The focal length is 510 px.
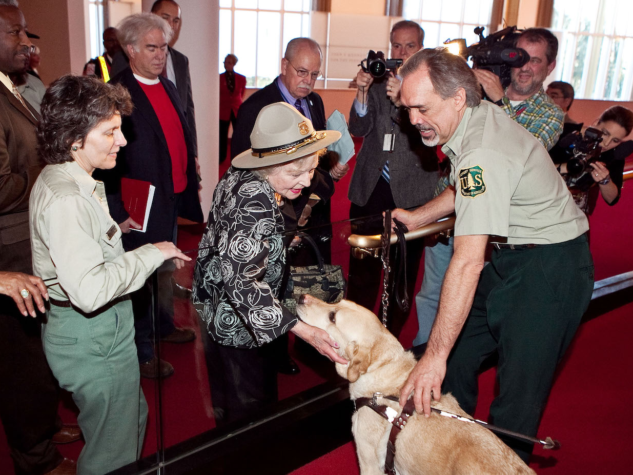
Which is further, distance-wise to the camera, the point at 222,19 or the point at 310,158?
the point at 222,19

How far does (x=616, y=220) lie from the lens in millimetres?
7206

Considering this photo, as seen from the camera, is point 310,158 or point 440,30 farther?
point 440,30

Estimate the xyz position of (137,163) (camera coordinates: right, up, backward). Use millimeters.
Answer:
(-1126, 466, -3223)

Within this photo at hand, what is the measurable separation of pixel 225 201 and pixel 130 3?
11.3 meters

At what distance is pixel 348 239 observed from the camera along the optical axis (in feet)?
8.39

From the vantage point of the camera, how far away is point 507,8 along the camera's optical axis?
16.3 meters

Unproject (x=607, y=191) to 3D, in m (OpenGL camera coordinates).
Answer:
(2.21, 0.35, -3.87)

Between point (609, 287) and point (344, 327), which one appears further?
point (609, 287)

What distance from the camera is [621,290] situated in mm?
4526

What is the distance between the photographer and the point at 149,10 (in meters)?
5.23

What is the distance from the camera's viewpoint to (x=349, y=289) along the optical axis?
2661mm

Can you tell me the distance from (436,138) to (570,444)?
1.99m

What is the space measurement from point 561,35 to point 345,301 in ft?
58.5

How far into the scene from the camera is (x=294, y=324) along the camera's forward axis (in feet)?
6.29

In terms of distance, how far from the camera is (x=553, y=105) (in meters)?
3.10

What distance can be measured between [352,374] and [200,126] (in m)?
4.52

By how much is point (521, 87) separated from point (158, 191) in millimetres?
2386

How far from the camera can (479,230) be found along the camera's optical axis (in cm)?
179

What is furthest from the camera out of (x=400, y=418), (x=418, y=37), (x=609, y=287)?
(x=609, y=287)

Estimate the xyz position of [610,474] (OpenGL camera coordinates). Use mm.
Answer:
(1514, -1220, -2621)

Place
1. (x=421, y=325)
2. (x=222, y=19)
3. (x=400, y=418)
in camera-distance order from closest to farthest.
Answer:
(x=400, y=418) < (x=421, y=325) < (x=222, y=19)

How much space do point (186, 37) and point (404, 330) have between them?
4042mm
